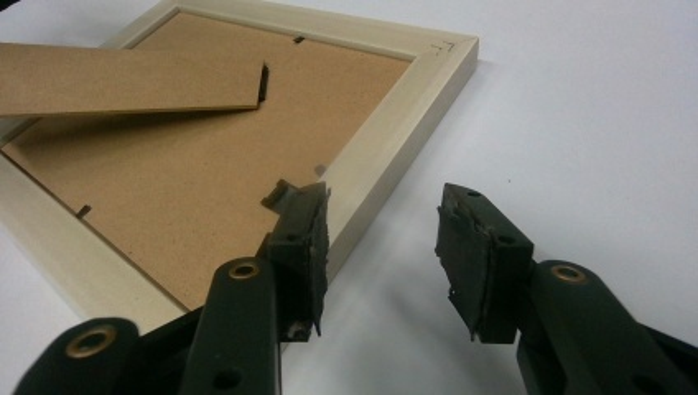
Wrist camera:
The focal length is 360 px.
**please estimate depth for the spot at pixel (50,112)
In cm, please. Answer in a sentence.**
The spot at pixel (50,112) sits about 16.7 centimetres away.

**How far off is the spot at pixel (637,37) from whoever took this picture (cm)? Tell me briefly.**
18.0 centimetres or so.

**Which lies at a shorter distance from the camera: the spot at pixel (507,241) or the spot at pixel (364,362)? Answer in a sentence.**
That's the spot at pixel (507,241).

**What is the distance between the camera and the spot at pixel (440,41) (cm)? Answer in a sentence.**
That's 18.0 centimetres.

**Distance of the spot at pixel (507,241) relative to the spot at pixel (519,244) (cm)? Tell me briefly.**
Roughly 0.3 centimetres in a straight line.

